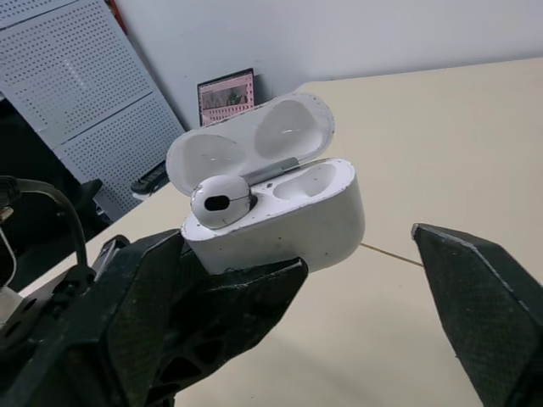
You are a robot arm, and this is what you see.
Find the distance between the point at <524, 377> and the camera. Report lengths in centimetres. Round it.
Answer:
The point at <524, 377> appears at a camera distance of 6 centimetres.
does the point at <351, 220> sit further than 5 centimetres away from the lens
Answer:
Yes.
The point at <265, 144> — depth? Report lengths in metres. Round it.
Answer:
From the lens, the point at <265, 144> is about 0.11 metres away.
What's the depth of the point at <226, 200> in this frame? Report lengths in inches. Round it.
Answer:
From the viewpoint of this photo, the point at <226, 200> is 4 inches away.
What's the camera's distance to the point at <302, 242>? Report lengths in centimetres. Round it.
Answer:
The estimated depth of the point at <302, 242> from the camera is 9 centimetres.
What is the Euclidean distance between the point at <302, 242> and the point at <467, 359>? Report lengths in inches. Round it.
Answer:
The Euclidean distance from the point at <302, 242> to the point at <467, 359> measures 2 inches.
